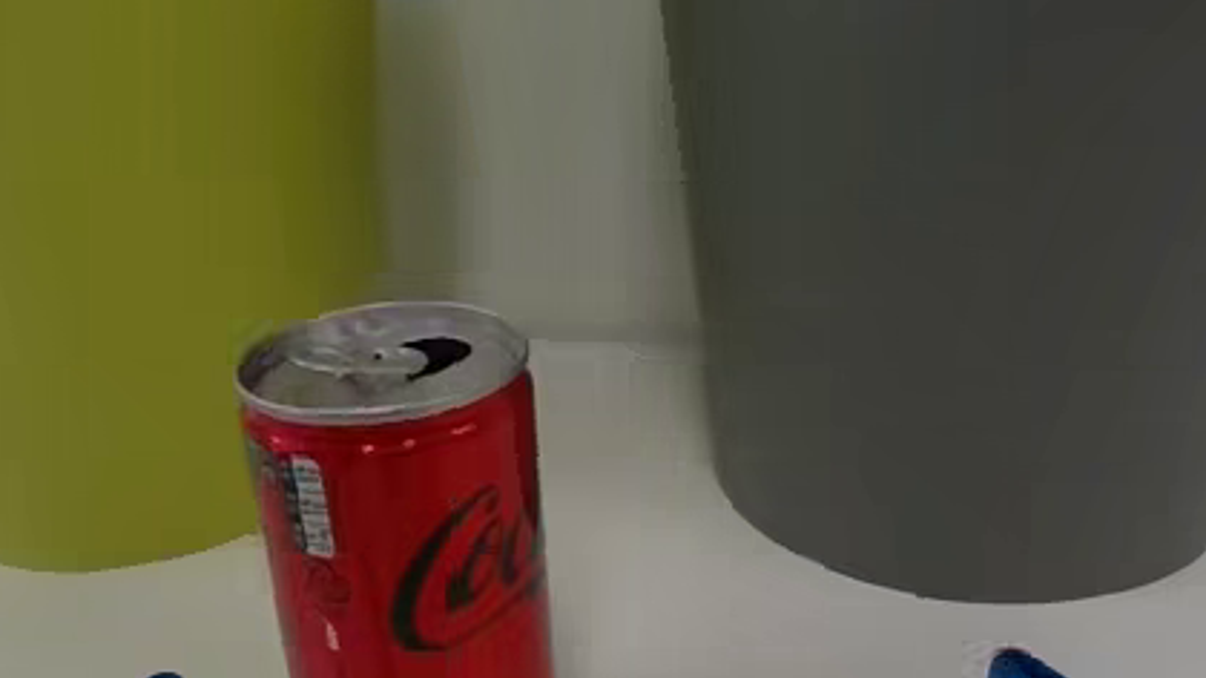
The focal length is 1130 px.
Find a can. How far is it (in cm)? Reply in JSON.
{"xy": [400, 501], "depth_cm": 18.4}
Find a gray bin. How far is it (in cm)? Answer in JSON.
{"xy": [974, 30], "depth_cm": 23.4}
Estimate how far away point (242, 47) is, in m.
0.30
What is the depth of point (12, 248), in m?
0.29
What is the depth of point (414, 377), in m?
0.20
